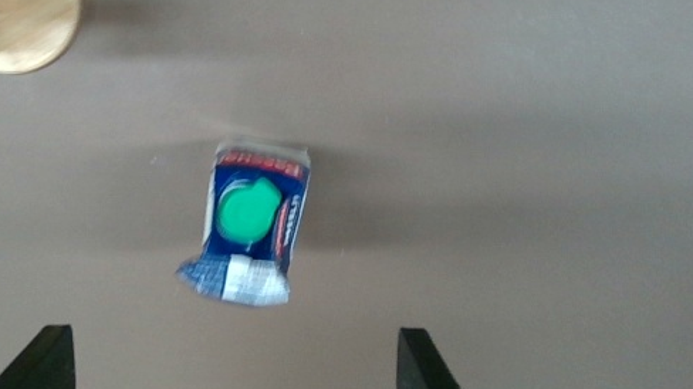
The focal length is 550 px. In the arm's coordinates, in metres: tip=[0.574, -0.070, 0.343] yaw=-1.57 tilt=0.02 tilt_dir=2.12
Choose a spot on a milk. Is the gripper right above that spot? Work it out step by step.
Milk: at (250, 220)
Spot straight below the gripper: (255, 235)
Offset right in the image ≈ -0.002 m
Offset up in the image ≈ 0.009 m
Image right, in the arm's axes = (cos(yaw), sin(yaw)) = (cos(-1.57), sin(-1.57)) = (0.001, -1.000)
Image up, in the arm's axes = (-sin(yaw), cos(yaw)) = (1.000, 0.001)
Move = offset right · image right + offset up · image up = -0.002 · (0.001, -1.000) + 0.009 · (1.000, 0.001) = (0.009, 0.002) m
Goal = tip + move = (0.574, -0.070) + (0.009, 0.002) = (0.583, -0.068) m
Distance to move = √(0.009² + 0.002²) = 0.009 m
Lined up (within 0.02 m)? 0.009 < 0.02, so yes
